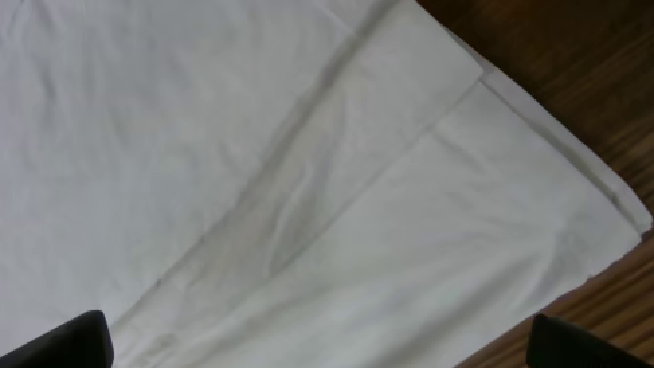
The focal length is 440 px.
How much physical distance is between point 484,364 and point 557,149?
0.336ft

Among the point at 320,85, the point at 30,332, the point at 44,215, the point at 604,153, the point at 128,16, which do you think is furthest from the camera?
the point at 30,332

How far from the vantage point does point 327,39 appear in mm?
199

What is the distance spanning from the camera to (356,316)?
217 millimetres

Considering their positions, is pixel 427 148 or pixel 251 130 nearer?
pixel 427 148

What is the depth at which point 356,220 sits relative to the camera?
0.685 ft

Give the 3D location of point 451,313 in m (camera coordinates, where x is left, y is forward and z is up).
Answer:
(-0.058, 0.201, -0.060)

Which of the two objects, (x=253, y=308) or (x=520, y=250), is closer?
(x=520, y=250)

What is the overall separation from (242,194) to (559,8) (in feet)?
0.54

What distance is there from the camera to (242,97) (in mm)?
217

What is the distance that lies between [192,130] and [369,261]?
114 mm

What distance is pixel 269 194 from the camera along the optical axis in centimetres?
22.1

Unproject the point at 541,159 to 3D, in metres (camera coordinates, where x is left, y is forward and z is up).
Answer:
(-0.089, 0.179, 0.010)

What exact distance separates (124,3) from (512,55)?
0.20 metres

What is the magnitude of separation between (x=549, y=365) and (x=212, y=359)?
0.670ft

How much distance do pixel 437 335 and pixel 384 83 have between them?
0.12 m

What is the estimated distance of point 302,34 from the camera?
20.2 centimetres

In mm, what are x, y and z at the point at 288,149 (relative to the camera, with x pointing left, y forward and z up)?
(19, 214, 17)

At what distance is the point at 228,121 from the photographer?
22.2cm

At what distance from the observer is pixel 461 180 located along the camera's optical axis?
0.19 meters

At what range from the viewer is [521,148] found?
7.13 inches

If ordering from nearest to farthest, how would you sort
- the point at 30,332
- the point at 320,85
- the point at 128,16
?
the point at 320,85 < the point at 128,16 < the point at 30,332

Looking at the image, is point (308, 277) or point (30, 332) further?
point (30, 332)
